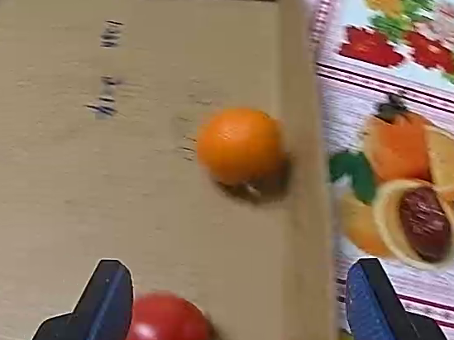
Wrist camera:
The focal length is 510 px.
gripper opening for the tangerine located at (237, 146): 36 millimeters
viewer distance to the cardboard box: 232 millimeters
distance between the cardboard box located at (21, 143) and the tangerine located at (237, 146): 107 millimeters
